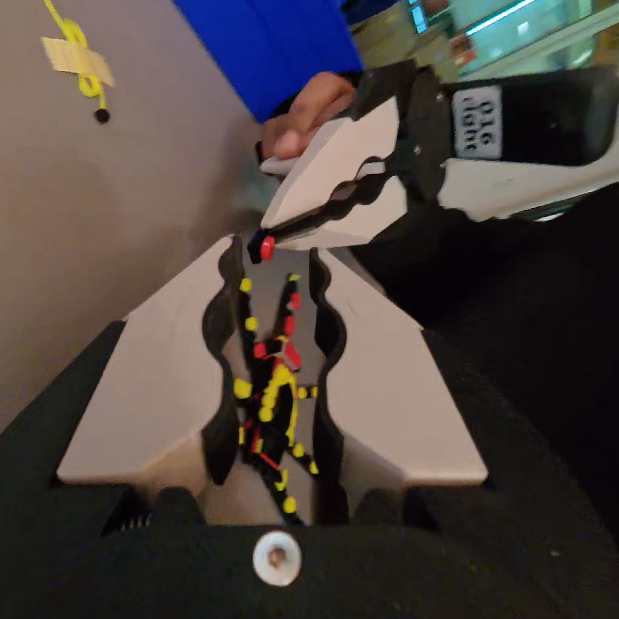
Depth estimate for the spot at <14, 299>, please. Answer in centimeters.
Answer: Approximately 13 centimeters
Give the depth of the spot at <93, 134> relative to the camera. Answer in centimeters.
Answer: Approximately 18 centimeters
For the log: distance between the spot at <497, 420> and the spot at <14, 299> (centimeters)?
Answer: Approximately 15 centimeters
Which is the closer of the two, the spot at <531, 180> or the spot at <172, 391>?
Answer: The spot at <172, 391>
How far into the scene is the spot at <497, 420>, counting from the camera (centimeters)?
Answer: Approximately 8 centimeters
